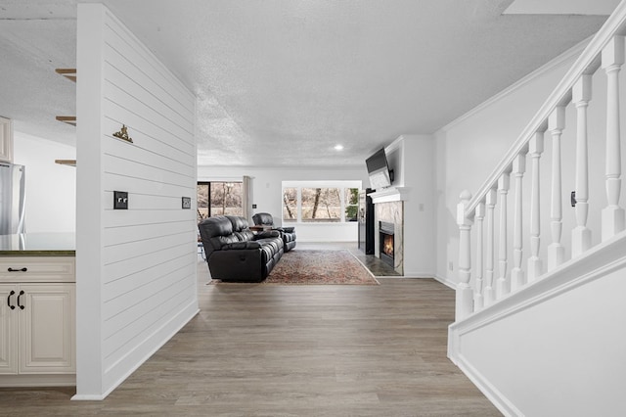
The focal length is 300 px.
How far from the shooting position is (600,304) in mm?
1114

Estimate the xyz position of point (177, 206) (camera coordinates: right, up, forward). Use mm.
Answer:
(-1307, 24, 2854)

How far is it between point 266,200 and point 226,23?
287 inches

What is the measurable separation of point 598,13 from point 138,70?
3138 millimetres

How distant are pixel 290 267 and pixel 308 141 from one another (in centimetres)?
240

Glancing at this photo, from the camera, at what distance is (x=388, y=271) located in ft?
17.6

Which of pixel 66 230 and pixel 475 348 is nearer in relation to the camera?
pixel 475 348

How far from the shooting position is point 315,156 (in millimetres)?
7059

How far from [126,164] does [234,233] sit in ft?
11.6

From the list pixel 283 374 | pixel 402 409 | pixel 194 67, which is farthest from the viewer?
pixel 194 67

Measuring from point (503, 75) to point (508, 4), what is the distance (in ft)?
3.73

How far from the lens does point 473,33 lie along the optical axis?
212 centimetres

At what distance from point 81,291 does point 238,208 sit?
304 inches

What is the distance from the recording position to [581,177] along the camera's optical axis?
47.3 inches

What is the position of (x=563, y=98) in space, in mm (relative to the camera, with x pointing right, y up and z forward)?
(1132, 496, 1334)

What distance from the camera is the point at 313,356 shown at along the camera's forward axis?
2277 mm

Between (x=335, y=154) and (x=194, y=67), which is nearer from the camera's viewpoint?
(x=194, y=67)

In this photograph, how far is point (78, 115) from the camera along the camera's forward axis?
5.88 ft

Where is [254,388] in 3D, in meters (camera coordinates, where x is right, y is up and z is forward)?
(-0.37, -1.14, 1.88)

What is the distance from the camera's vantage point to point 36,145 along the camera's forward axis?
208 inches

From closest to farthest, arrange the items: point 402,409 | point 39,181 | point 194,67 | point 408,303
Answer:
point 402,409, point 194,67, point 408,303, point 39,181

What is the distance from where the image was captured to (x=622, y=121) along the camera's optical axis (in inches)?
81.2

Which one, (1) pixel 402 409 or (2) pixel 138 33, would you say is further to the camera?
(2) pixel 138 33
